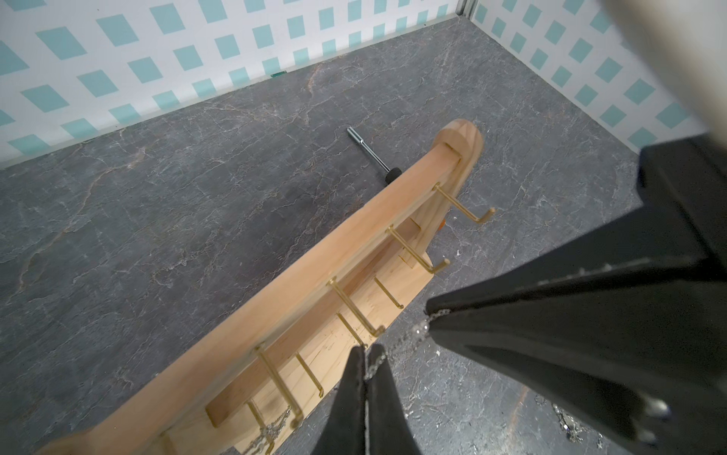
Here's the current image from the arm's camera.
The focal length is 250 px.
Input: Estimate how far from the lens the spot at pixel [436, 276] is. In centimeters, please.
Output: 30.6 centimeters.
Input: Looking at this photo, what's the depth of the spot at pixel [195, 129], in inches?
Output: Close to 14.9 inches.
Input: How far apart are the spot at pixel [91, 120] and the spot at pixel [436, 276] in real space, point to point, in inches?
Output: 21.1 inches
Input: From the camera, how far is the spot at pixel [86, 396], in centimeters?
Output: Estimated at 23.3 centimeters.
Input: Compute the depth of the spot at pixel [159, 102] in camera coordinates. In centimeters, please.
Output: The camera is 40.9 centimeters from the spot at pixel [159, 102].
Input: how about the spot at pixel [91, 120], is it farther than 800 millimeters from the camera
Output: nope
